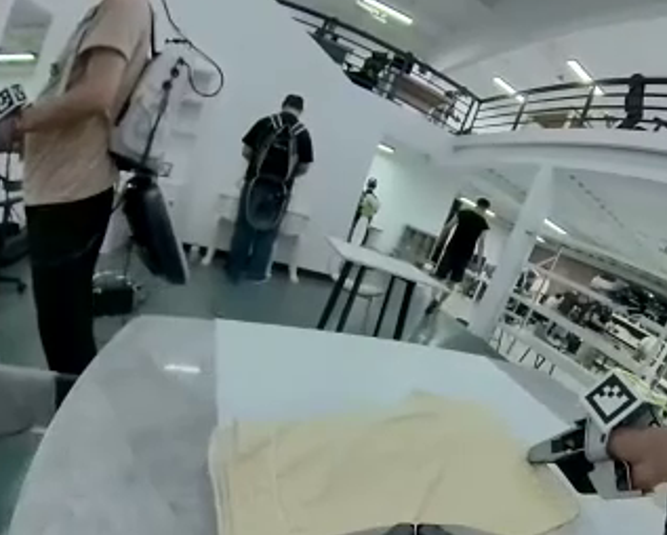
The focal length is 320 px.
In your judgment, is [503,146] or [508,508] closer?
[508,508]

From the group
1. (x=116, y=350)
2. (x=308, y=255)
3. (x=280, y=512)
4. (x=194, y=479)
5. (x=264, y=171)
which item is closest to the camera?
(x=280, y=512)

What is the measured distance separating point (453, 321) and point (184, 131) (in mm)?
4063

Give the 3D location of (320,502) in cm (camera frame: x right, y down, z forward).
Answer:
(-2.2, 20.8, 24.0)

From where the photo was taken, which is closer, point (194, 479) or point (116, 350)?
point (194, 479)

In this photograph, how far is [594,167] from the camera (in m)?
2.767

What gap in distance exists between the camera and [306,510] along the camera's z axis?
8.92 inches

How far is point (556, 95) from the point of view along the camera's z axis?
4.143 meters

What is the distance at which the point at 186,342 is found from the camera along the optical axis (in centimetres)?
51.1

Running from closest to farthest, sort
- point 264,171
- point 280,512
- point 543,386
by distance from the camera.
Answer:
point 280,512
point 543,386
point 264,171

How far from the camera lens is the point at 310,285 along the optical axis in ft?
12.531

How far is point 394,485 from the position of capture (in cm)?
28.3

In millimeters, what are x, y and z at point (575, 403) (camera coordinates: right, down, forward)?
(677, 352, 671)

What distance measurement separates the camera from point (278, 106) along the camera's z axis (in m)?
3.625

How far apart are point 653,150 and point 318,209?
3.591 metres

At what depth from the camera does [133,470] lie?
10.04 inches

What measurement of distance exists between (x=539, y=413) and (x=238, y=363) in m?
0.636

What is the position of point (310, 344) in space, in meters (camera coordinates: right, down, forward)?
(-0.048, 0.145, 0.612)

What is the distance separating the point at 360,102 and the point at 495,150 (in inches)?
85.38

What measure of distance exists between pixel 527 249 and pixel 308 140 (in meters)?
2.803

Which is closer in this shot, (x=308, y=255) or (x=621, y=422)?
(x=621, y=422)

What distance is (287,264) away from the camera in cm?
416.7

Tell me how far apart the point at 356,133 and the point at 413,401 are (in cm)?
392.6
